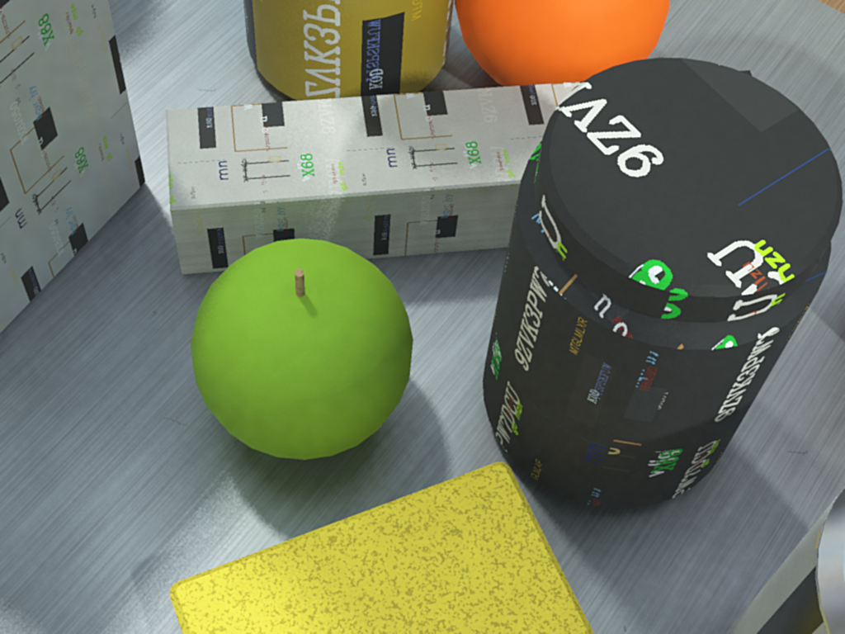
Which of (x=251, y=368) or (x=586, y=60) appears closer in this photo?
(x=251, y=368)

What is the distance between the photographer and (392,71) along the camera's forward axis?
17.43 inches

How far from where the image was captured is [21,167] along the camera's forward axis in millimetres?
370

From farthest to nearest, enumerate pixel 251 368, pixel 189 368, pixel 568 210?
pixel 189 368 > pixel 251 368 > pixel 568 210

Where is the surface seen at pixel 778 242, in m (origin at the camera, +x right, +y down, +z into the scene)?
(0.082, -0.017, 0.293)

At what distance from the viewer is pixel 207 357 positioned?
0.354 meters

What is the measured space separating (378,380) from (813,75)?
0.237 metres

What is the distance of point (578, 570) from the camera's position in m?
0.374

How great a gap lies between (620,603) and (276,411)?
116mm

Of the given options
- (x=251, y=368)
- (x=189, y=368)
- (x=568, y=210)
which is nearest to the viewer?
(x=568, y=210)

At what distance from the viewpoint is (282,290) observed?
0.349 metres

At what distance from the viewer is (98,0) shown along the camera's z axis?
0.364 m

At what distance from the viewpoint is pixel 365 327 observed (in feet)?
1.148

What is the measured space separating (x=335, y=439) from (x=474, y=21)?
0.162 m

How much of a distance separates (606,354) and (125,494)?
15.6 centimetres

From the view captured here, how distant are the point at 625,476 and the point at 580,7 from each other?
0.157 meters

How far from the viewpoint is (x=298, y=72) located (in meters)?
0.444

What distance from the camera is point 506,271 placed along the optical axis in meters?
0.342

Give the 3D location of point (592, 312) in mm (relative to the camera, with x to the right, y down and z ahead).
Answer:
(41, -1, 303)

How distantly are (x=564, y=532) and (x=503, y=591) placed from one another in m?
0.044

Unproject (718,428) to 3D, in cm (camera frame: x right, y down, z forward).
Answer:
(8.1, 3.0, 34.6)

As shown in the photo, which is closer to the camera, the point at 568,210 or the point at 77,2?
the point at 568,210

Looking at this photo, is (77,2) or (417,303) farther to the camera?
(417,303)
